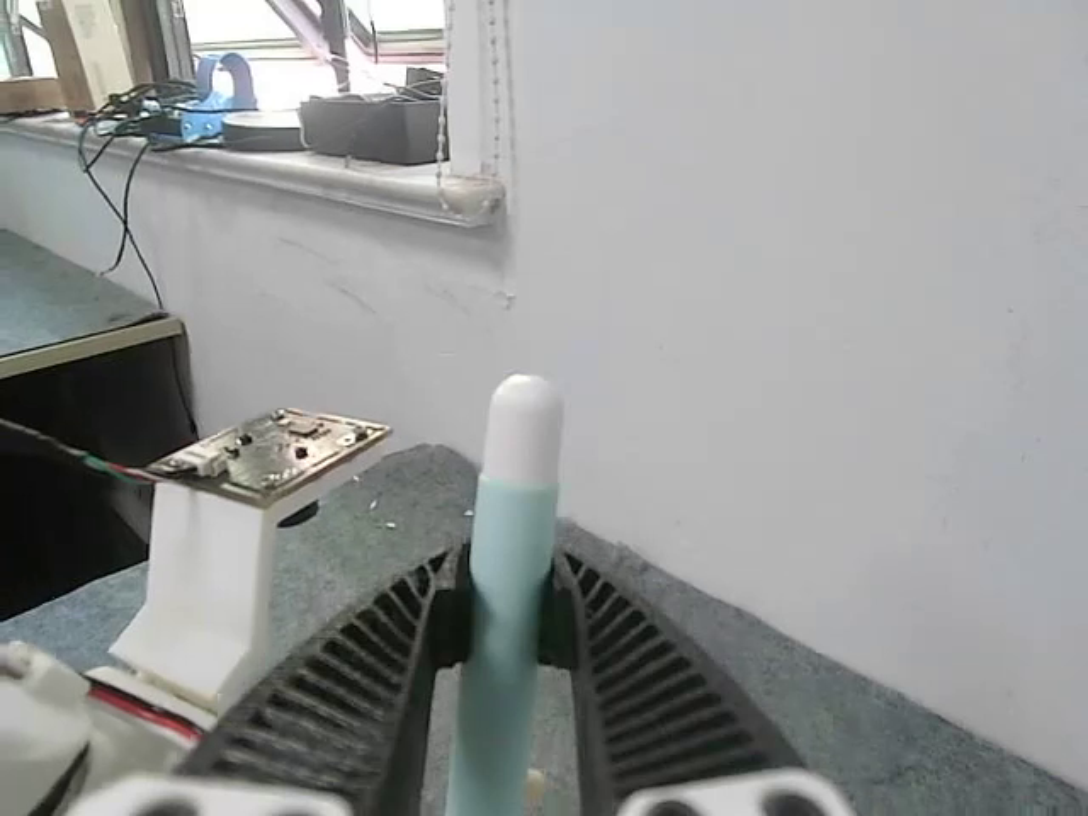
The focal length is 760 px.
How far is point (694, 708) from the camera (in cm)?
8.8
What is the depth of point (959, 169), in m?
0.38
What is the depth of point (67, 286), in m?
1.30
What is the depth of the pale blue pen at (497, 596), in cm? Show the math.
True span ≈ 1.0 cm
Edges: (475, 594), (539, 601)
Span in the image = √((539 - 475)² + (601 - 594)²) = 64 px
Distance = focal length × true span / span in the image = 760 × 1.0 / 64 = 11.9 cm
